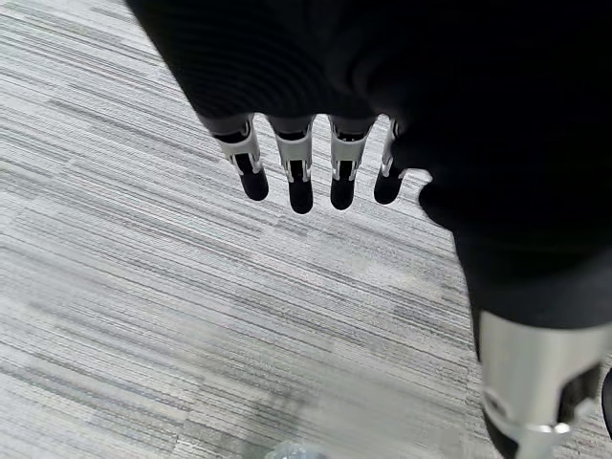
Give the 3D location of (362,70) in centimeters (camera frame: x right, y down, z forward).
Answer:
(1.0, -3.6, 6.2)

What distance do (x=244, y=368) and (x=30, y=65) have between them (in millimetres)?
985

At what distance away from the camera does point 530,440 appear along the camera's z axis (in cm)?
7.4

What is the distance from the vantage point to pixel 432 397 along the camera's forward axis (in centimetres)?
59.1

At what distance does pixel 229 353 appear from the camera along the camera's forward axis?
58.4 centimetres

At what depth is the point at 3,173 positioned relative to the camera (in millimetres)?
667

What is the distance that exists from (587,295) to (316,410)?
585 mm

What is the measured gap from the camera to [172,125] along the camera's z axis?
0.780 metres

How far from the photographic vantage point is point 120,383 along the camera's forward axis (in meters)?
0.547

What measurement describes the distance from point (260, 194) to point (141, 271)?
1.817 ft

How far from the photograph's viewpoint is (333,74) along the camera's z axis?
6.6 cm

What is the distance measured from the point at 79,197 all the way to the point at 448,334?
2.835ft

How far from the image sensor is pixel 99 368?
55.2 centimetres

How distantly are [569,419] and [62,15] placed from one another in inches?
54.82

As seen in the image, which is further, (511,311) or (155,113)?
(155,113)

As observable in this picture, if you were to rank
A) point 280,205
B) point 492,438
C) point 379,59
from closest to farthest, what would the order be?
1. point 379,59
2. point 492,438
3. point 280,205

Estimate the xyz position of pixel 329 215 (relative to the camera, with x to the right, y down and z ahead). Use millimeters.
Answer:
(41, -76, 731)

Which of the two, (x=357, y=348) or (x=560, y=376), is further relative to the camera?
(x=357, y=348)

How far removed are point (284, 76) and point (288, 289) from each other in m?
0.586

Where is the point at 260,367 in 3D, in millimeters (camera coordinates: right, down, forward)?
(-101, 234, 579)

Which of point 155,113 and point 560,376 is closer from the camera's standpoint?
point 560,376

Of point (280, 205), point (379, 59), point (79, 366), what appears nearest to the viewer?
point (379, 59)

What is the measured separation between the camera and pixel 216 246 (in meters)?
0.663
